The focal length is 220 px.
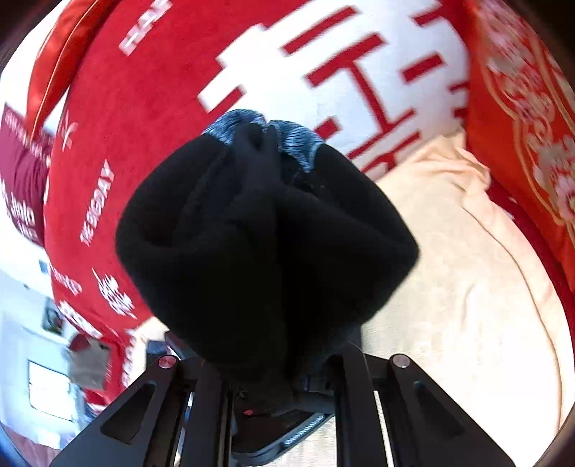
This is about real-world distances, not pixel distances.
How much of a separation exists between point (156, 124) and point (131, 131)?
0.053m

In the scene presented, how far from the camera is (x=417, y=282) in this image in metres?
0.203

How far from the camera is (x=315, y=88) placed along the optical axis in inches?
7.95

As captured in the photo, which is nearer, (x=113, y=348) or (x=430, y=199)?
(x=430, y=199)

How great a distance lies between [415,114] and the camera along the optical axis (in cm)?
20.7

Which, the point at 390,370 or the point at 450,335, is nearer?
the point at 390,370

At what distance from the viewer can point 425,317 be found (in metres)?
0.180

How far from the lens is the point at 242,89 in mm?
211

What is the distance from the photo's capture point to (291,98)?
0.212 metres

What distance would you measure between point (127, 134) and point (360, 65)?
341mm

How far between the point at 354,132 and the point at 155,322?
0.761m

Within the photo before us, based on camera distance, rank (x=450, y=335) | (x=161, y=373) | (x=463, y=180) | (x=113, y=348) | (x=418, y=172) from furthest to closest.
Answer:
(x=113, y=348), (x=418, y=172), (x=463, y=180), (x=450, y=335), (x=161, y=373)

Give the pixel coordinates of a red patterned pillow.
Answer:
(532, 126)

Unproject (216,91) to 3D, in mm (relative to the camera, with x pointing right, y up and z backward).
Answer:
(-80, 187, -215)

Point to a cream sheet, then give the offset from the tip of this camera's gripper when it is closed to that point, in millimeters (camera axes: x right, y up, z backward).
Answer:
(467, 269), offset (188, 11, -38)

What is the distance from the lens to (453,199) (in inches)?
8.17

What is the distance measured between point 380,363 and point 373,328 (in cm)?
16.1

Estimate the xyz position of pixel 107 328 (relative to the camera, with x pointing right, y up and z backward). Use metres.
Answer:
(-0.916, -0.439, -0.833)

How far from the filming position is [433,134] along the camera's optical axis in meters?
0.227
